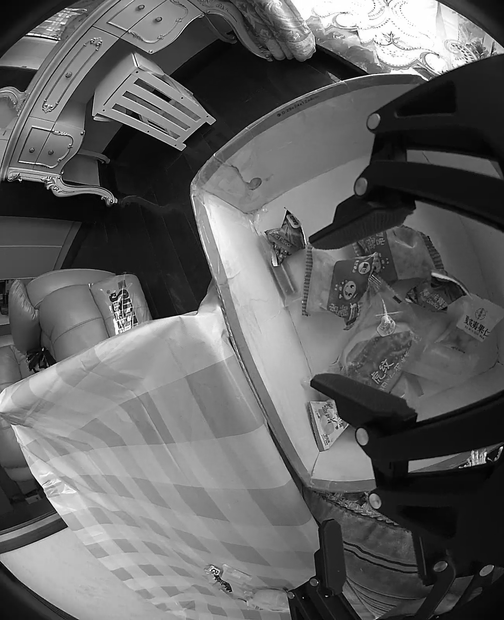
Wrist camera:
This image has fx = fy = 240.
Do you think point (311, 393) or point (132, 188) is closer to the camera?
point (311, 393)
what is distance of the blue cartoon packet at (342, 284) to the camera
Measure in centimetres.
approx. 20.4 cm
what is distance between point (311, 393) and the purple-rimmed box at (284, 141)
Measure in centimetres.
approx. 25.9 cm
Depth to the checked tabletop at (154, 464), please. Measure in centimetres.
approx. 21.9 cm
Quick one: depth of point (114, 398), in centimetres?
approx. 20.5 cm
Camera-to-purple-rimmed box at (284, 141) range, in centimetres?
approx. 18.0 cm
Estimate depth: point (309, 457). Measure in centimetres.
approx. 19.1 cm
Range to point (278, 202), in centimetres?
approx. 26.7 cm
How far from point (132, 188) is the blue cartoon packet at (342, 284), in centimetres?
approx. 133.3 cm
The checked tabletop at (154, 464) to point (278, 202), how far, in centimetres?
approx. 34.7 cm
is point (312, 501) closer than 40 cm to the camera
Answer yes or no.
yes
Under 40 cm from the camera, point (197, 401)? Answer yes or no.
yes
